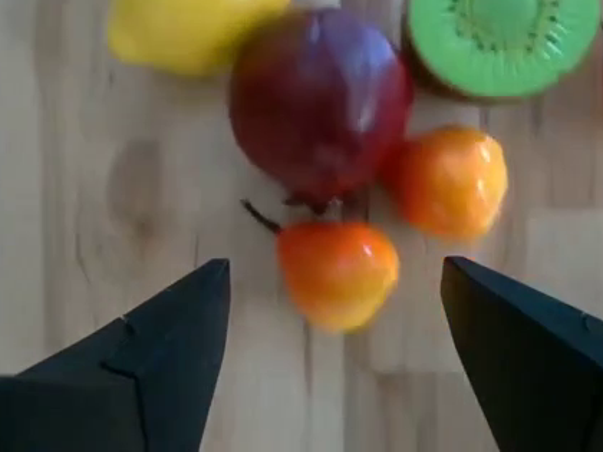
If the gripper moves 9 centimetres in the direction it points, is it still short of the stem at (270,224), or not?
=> No
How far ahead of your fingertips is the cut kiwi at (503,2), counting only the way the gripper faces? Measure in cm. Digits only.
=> 3.0
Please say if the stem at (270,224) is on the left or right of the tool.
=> left
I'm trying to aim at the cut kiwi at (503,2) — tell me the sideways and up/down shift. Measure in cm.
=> right 4.0, then up 6.0
